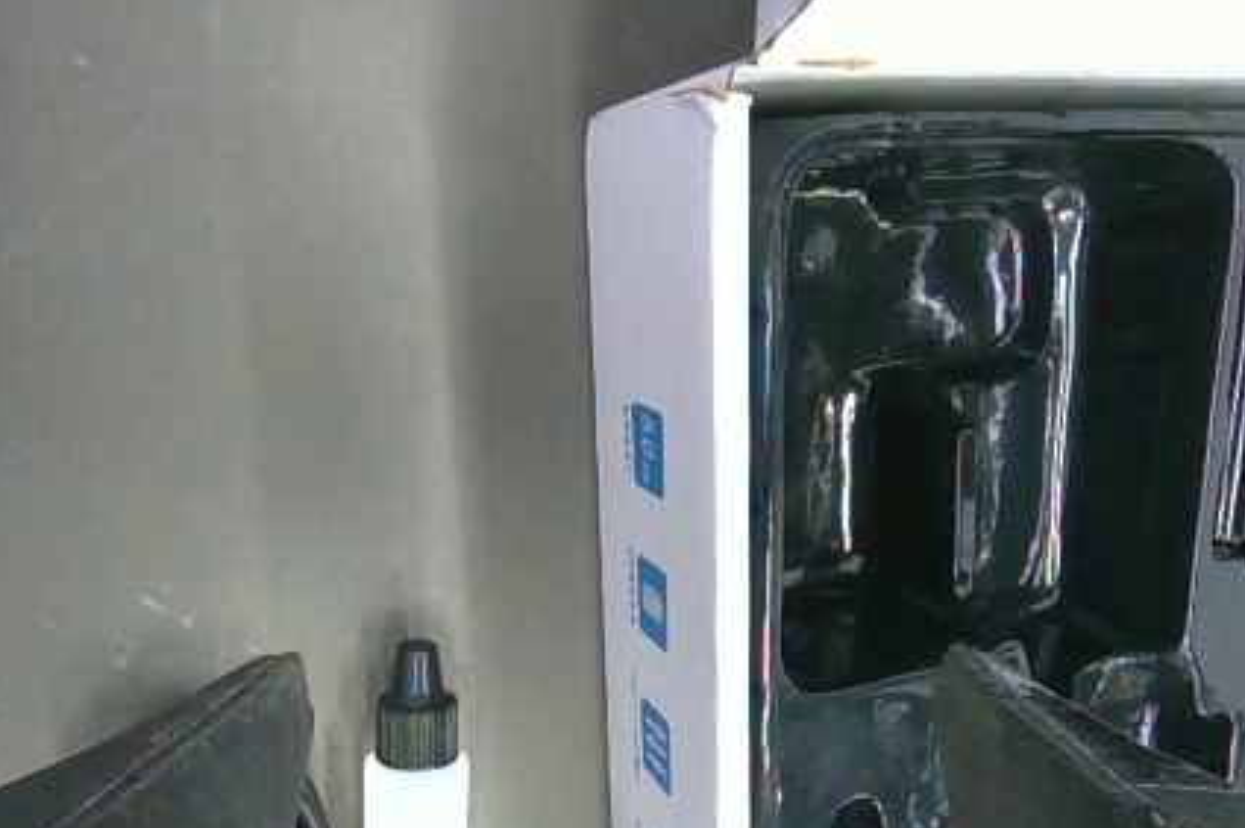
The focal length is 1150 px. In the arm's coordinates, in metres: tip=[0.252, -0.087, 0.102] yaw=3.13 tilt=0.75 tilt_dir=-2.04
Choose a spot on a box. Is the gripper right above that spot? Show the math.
Box: pixel (656, 565)
Where the gripper would land: (455, 548)
Gap right in the image ≈ 0.030 m
Gap up in the image ≈ 0.000 m
Image right, in the arm's axes = (cos(yaw), sin(yaw)) = (cos(3.13), sin(3.13)) = (-1.000, 0.012)
Image up, in the arm's axes = (-sin(yaw), cos(yaw)) = (-0.012, -1.000)
Move = gap right × image right + gap up × image up = 0.030 × (-1.000, 0.012) + 0.000 × (-0.012, -1.000) = (-0.030, 0.000) m
New position = tip + move = (0.252, -0.087) + (-0.030, 0.000) = (0.222, -0.087) m
Distance to move = √((-0.030)² + 0.000²) = 0.030 m
Lined up (within 0.02 m)? 0.030 ≥ 0.02, so no
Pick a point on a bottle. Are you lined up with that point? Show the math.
Bottle: pixel (418, 785)
Where the gripper would land: (455, 548)
Gap right in the image ≈ -0.013 m
Gap up in the image ≈ -0.043 m
Image right, in the arm's axes = (cos(yaw), sin(yaw)) = (cos(3.13), sin(3.13)) = (-1.000, 0.012)
Image up, in the arm's axes = (-sin(yaw), cos(yaw)) = (-0.012, -1.000)
Move = gap right × image right + gap up × image up = -0.013 × (-1.000, 0.012) + (-0.043) × (-0.012, -1.000) = (0.014, 0.043) m
New position = tip + move = (0.252, -0.087) + (0.014, 0.043) = (0.266, -0.044) m
Distance to move = √(0.014² + 0.043²) = 0.045 m
Lined up (within 0.02 m)? 0.045 ≥ 0.02, so no
